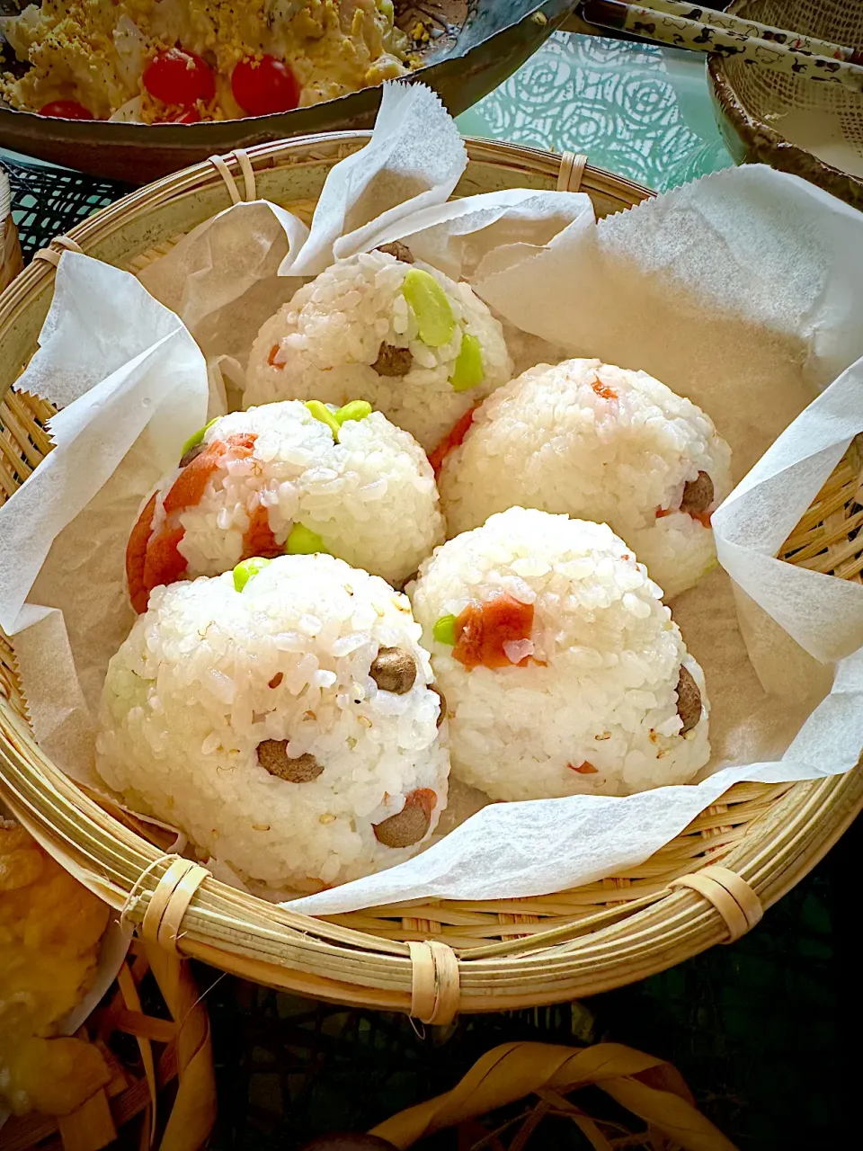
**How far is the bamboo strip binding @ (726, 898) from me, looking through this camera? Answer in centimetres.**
roughly 31.2 centimetres

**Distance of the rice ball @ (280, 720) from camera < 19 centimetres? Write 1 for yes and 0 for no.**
0

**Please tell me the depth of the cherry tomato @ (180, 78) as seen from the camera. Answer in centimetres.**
roughly 48.6 centimetres

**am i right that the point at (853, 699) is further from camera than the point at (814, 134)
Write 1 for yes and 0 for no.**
0

